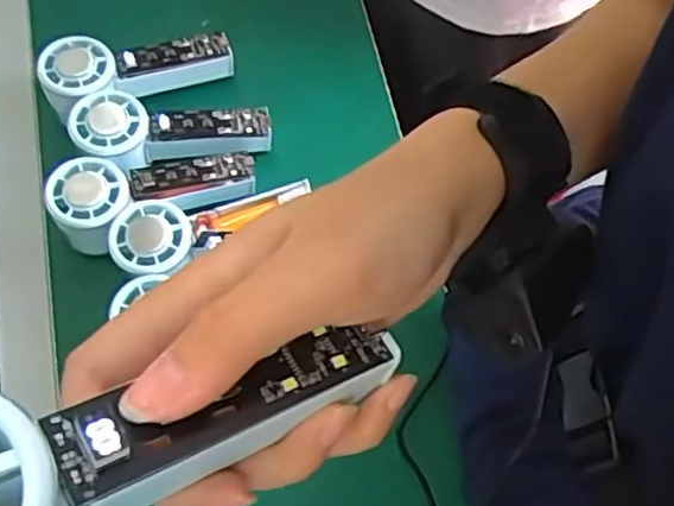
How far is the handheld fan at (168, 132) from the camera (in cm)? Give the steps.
Endpoints: (66, 123), (271, 146)
Physical size ≈ 16.1 cm
Apparent size = √((271 − 66)² + (146 − 123)²) = 206 px
Focal length ≈ 760 px
Depth = focal length × physical size / apparent size = 760 × 16.1 / 206 = 59.4 cm
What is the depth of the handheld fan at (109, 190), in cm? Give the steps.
Endpoints: (43, 197), (253, 193)
Physical size ≈ 15.7 cm
Apparent size = √((253 − 43)² + (197 − 193)²) = 210 px
Depth = focal length × physical size / apparent size = 760 × 15.7 / 210 = 56.8 cm
